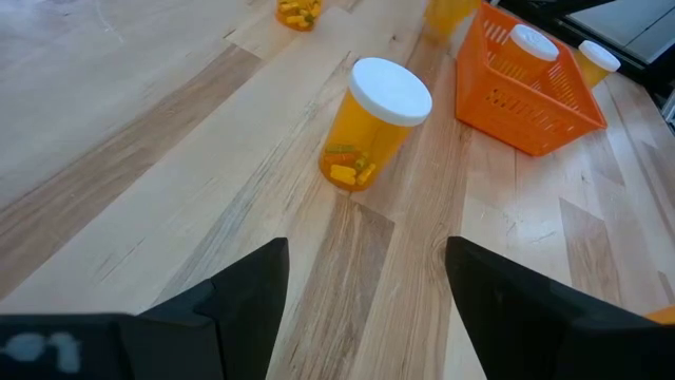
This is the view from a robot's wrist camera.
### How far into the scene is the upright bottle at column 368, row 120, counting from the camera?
16.9 centimeters

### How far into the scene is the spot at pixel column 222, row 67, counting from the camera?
24.0 centimeters

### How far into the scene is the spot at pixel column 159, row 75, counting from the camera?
21.4 centimeters

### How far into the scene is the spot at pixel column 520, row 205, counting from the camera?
26.6 centimeters

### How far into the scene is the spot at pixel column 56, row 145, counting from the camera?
16.3 centimeters

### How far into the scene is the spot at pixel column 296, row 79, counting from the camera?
26.2 centimeters

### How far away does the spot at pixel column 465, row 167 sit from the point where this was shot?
27.0 centimeters

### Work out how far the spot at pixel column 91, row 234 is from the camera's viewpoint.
14.5 centimeters

